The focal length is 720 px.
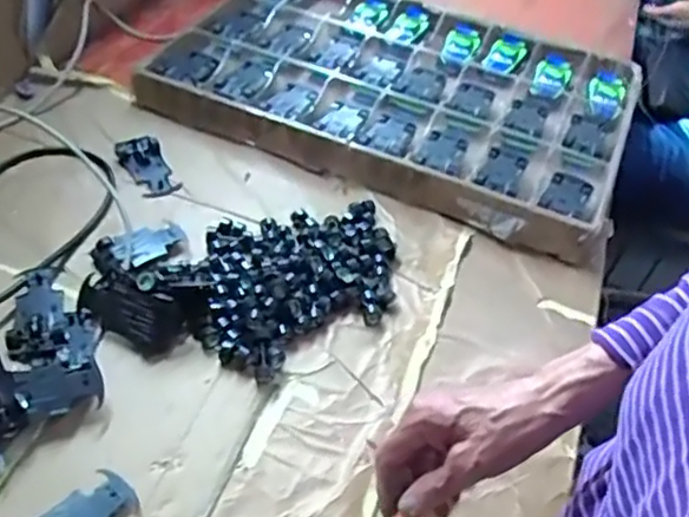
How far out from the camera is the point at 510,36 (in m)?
1.23

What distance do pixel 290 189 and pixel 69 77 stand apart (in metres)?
0.38

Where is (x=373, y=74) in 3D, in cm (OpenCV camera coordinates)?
(4.1, -27.2, 109.7)

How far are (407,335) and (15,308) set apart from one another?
0.41 metres

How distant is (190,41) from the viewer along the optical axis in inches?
42.73

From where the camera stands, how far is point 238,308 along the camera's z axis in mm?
766

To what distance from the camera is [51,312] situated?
0.72m

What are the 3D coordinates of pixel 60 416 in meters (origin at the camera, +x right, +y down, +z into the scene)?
(-0.261, 0.145, 0.638)

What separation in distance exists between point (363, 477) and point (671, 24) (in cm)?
108.4

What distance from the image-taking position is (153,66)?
3.353 ft

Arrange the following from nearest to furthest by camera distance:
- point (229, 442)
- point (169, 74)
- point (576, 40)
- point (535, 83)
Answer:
point (229, 442) → point (169, 74) → point (535, 83) → point (576, 40)

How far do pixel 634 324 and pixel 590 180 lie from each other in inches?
21.52

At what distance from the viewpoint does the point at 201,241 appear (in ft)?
2.76

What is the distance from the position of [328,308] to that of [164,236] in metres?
0.21

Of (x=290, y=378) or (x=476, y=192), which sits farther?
(x=476, y=192)

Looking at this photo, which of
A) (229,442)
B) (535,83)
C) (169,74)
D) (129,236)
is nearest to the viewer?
(229,442)

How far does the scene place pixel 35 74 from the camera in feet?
3.34

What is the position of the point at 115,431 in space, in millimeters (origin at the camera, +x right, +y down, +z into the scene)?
(-213, 161, 650)

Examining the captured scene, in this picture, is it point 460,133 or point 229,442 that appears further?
point 460,133

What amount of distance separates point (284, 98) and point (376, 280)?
0.33 meters

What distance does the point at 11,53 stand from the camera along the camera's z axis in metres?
0.96

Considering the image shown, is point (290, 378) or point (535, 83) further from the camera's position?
point (535, 83)

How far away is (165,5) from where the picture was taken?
1.23m
